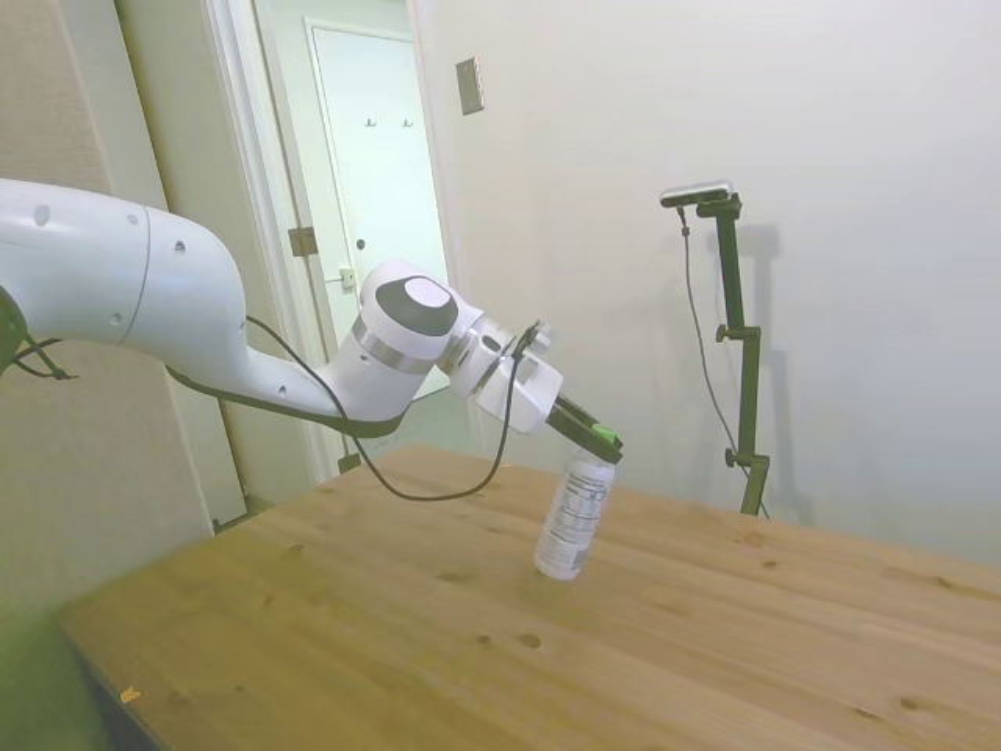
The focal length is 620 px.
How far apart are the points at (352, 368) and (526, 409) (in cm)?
18.3
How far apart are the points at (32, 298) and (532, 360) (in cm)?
52.8
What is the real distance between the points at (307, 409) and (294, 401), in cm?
1.8
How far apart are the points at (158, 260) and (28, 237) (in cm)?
7.5
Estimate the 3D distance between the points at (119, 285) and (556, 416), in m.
0.437
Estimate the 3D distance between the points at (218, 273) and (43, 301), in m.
0.113
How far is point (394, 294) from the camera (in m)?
0.616
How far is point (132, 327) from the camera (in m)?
0.450
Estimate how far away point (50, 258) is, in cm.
40.2
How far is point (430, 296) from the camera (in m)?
0.644
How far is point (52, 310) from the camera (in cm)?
41.4
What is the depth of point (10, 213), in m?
0.392
